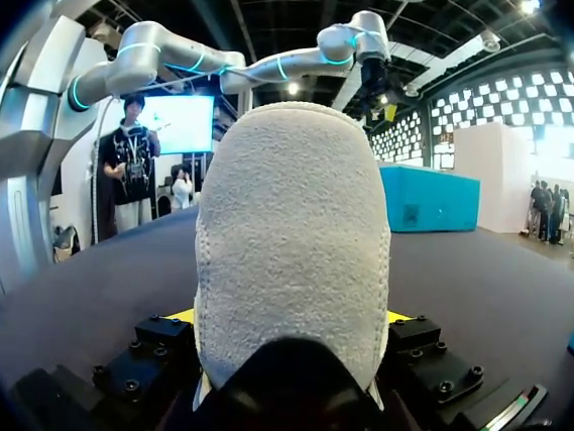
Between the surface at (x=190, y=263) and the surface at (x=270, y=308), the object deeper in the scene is the surface at (x=190, y=263).
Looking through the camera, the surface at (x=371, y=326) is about 5 centimetres away.
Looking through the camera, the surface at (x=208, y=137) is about 200 centimetres away.
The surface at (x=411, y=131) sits 563 centimetres from the camera.
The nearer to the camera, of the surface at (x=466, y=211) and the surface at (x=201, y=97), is the surface at (x=466, y=211).
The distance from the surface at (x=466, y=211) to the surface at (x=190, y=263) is 62 centimetres.
